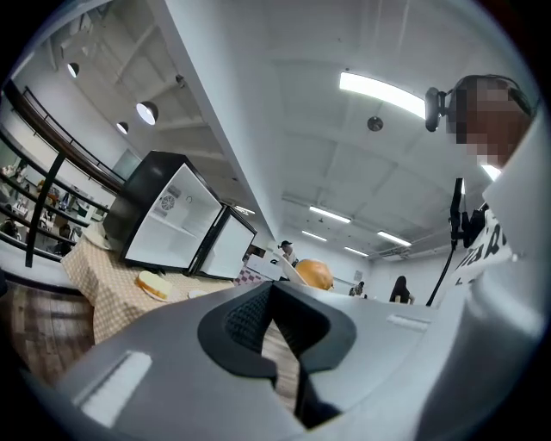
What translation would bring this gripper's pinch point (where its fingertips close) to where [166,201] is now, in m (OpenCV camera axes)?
(-0.584, -0.150, 0.461)

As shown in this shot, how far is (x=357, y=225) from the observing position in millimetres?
4736

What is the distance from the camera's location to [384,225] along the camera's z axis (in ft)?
12.944

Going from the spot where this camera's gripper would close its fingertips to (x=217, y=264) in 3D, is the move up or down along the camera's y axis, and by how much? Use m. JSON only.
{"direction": "down", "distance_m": 0.230}

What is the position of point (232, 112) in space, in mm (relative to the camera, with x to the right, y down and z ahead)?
(-548, -1368, 1340)

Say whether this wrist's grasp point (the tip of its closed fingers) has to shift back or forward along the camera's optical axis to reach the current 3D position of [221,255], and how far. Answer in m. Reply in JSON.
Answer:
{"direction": "forward", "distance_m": 0.658}

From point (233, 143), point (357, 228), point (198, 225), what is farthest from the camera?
point (357, 228)

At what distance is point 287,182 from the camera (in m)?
4.351

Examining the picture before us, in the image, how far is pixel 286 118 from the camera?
2.380m

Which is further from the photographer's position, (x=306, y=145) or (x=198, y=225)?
(x=306, y=145)

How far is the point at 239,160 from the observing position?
1.891 meters

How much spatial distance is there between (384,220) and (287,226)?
448.8 centimetres

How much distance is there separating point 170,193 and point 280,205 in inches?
181.97

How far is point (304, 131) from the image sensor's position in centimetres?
250.3

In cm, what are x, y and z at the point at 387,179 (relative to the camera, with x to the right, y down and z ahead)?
(274.4, -96.6, 250.3)

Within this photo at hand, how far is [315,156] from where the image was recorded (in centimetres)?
299.4

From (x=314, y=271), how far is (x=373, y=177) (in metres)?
3.603

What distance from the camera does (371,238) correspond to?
5022 mm

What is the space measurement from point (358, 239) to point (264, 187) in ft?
17.282

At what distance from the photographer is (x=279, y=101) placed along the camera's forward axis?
6.862 ft

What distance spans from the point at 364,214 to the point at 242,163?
4.226 metres

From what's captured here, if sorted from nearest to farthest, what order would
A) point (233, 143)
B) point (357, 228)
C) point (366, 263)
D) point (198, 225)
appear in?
point (198, 225)
point (233, 143)
point (357, 228)
point (366, 263)

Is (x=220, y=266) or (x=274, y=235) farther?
(x=274, y=235)

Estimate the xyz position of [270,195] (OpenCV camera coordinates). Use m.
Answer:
(-0.124, -0.687, 3.780)

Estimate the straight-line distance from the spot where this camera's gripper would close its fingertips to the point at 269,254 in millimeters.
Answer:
6562

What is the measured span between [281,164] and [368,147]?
230.2 centimetres
